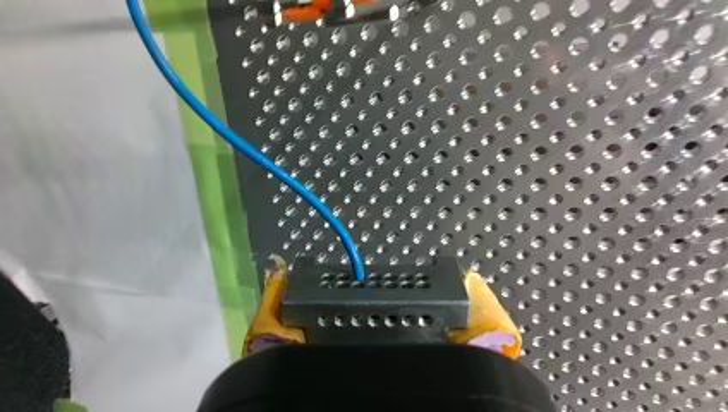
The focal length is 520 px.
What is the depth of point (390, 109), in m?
0.337
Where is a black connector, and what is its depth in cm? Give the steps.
Position in the image: (378, 309)
Edge pixels: (284, 299), (467, 299)
Size in the image = 467 - 284 = 183 px
True size ≈ 4.0 cm
Distance = focal length · true size / size in the image = 520 · 4.0 / 183 = 11.4 cm
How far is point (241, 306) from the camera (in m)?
0.459
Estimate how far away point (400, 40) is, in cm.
31.6
